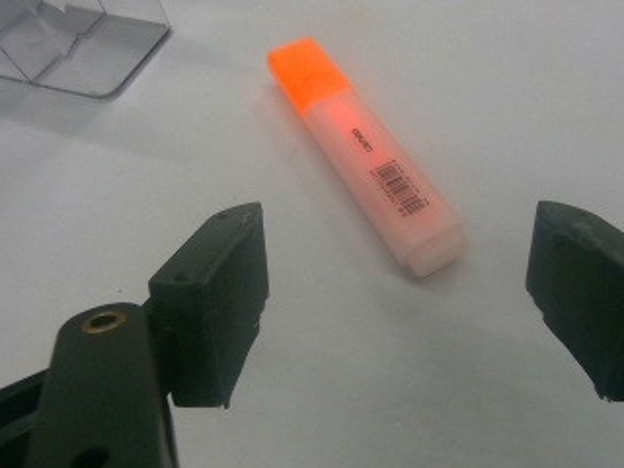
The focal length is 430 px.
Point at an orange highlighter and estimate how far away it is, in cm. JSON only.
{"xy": [410, 213], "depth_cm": 14.0}
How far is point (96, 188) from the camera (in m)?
0.167
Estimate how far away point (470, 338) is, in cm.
13.3
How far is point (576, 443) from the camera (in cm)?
11.7
